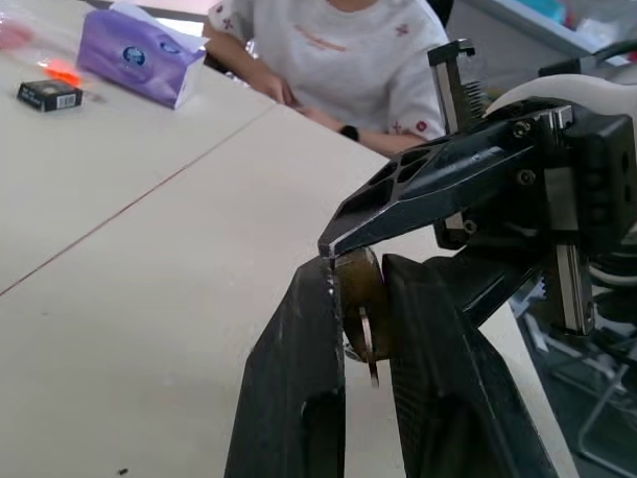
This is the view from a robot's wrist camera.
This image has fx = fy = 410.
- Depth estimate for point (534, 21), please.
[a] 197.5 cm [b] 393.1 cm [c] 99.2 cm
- [c]
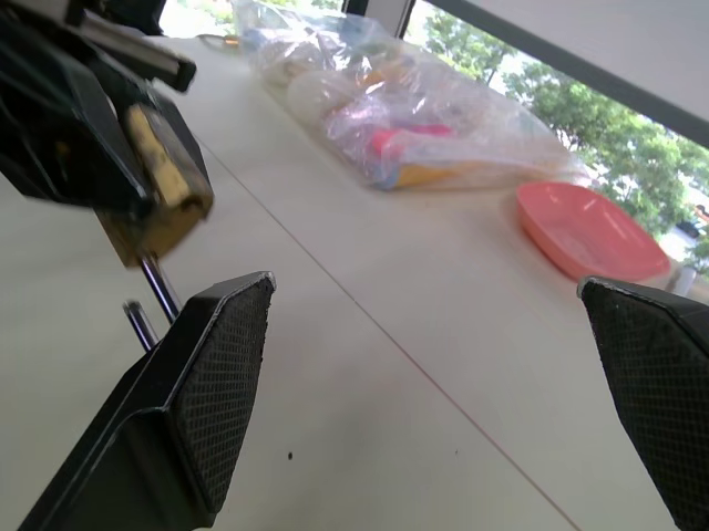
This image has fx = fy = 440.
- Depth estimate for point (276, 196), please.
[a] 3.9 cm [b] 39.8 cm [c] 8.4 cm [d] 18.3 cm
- [b]
